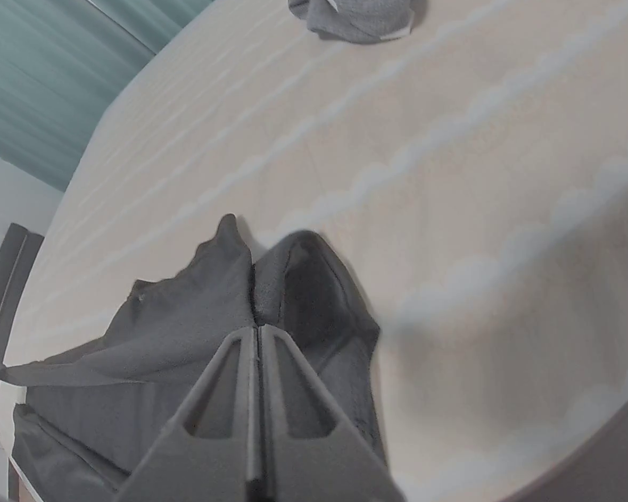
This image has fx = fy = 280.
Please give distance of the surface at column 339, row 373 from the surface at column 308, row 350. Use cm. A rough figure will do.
approximately 2 cm
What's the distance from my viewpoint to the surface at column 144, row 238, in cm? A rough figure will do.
approximately 28 cm
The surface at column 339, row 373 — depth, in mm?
approximately 128 mm
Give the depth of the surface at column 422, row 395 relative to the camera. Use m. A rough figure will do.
approximately 0.12 m
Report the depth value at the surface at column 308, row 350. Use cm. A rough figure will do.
approximately 13 cm
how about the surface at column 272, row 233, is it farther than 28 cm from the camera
nope
